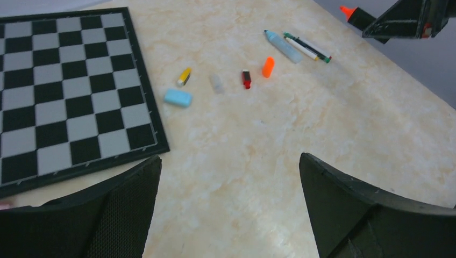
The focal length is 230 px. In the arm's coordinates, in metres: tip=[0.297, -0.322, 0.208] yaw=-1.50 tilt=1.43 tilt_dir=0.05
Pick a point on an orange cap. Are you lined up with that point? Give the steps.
Orange cap: pixel (270, 63)
Going straight down, the gripper lands at: (209, 218)
Gap right in the picture ≈ 0.094 m
Gap up in the picture ≈ 0.267 m
Picture right, in the arm's axes = (cos(yaw), sin(yaw)) = (cos(-1.50), sin(-1.50)) = (0.071, -0.997)
Picture up, in the arm's axes = (-sin(yaw), cos(yaw)) = (0.997, 0.071)
Move = gap right × picture right + gap up × picture up = 0.094 × (0.071, -0.997) + 0.267 × (0.997, 0.071) = (0.273, -0.075) m
Goal = tip + move = (0.297, -0.322) + (0.273, -0.075) = (0.570, -0.397) m
Distance to move = √(0.273² + (-0.075)²) = 0.283 m
Lined up (within 0.02 m)? 0.283 ≥ 0.02, so no
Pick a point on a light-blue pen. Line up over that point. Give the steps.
Light-blue pen: pixel (277, 41)
Going straight down, the gripper lands at: (209, 218)
Gap right in the picture ≈ 0.121 m
Gap up in the picture ≈ 0.348 m
Picture right, in the arm's axes = (cos(yaw), sin(yaw)) = (cos(-1.50), sin(-1.50)) = (0.071, -0.997)
Picture up, in the arm's axes = (-sin(yaw), cos(yaw)) = (0.997, 0.071)
Move = gap right × picture right + gap up × picture up = 0.121 × (0.071, -0.997) + 0.348 × (0.997, 0.071) = (0.356, -0.096) m
Goal = tip + move = (0.297, -0.322) + (0.356, -0.096) = (0.653, -0.418) m
Distance to move = √(0.356² + (-0.096)²) = 0.369 m
Lined up before moving (within 0.02 m)? 0.369 ≥ 0.02, so no
